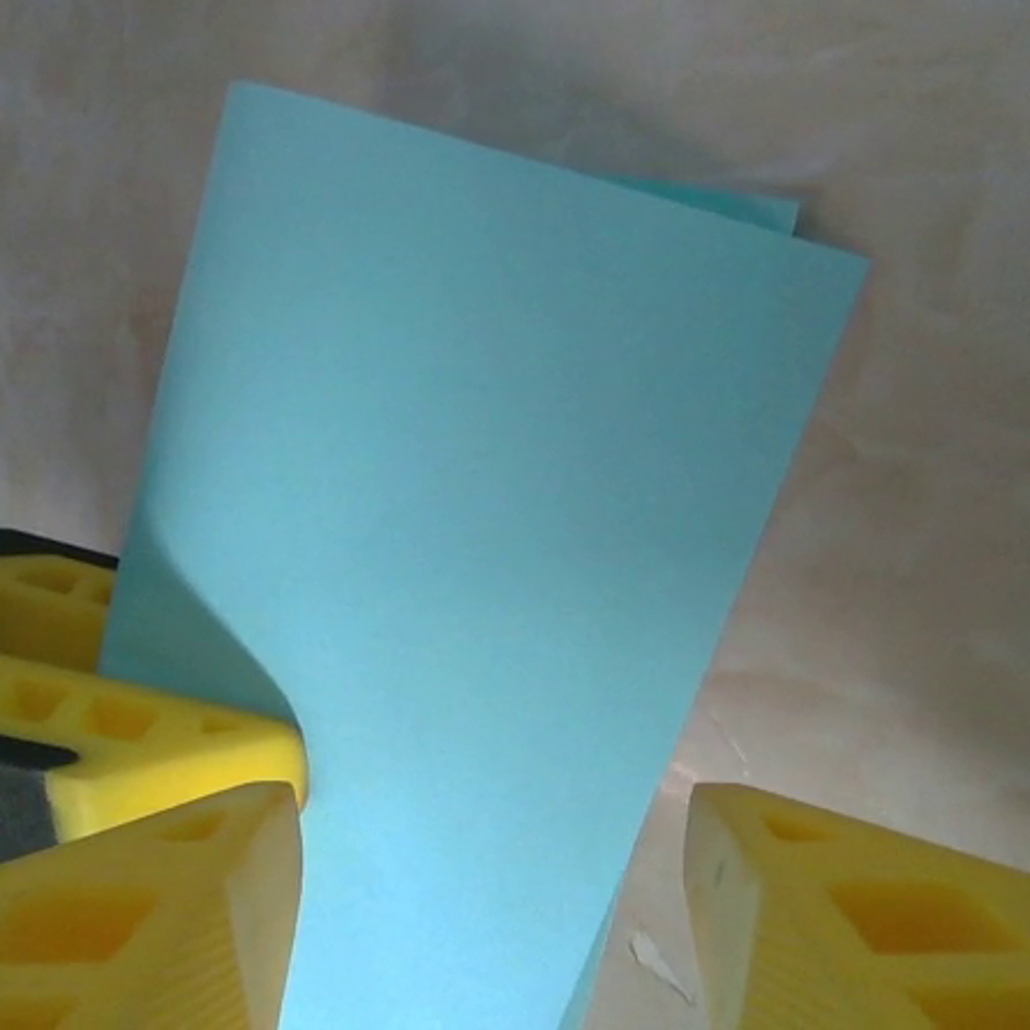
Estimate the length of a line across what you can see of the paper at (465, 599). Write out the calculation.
True span ≈ 9.1 cm
Edge pixels: (132, 522), (710, 656)
Apparent span = √((710 − 132)² + (656 − 522)²) = 593 px
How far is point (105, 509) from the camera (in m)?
0.234
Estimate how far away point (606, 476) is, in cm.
12.0
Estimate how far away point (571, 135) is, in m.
0.130
